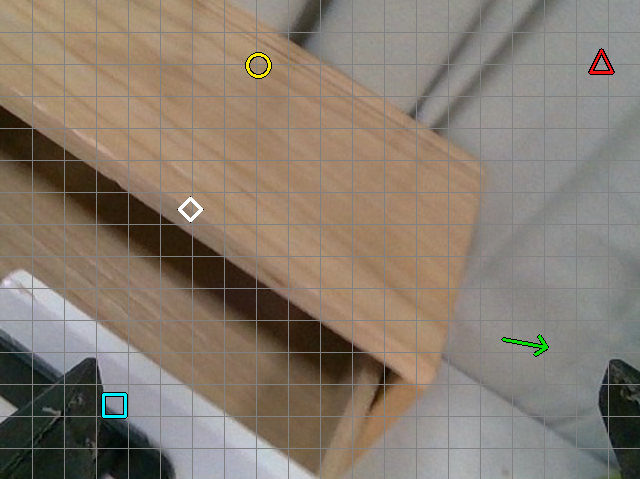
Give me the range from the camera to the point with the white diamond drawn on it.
26.2 cm.
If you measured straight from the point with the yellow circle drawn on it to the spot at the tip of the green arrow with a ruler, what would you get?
37.0 cm.
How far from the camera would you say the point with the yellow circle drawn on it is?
42.7 cm.
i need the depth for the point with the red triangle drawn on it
43.7 cm.
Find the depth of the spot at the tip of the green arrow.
57.4 cm.
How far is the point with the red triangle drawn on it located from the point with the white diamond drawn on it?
33.1 cm.
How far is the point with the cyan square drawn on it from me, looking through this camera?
20.8 cm.
